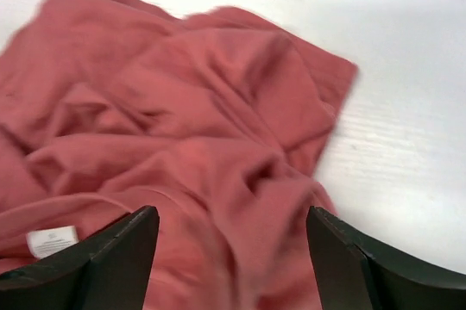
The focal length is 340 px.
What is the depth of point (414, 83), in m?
0.24
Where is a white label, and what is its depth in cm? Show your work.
Position in the image: (45, 243)
Opposite edges: (28, 247), (76, 234)
Size in pixels = √((76 - 28)² + (247 - 234)²) = 50 px
Real size ≈ 2.9 cm
Depth = focal length × real size / size in pixels = 340 × 2.9 / 50 = 19.7 cm
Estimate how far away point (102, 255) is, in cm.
9.2
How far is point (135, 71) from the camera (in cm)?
23.5
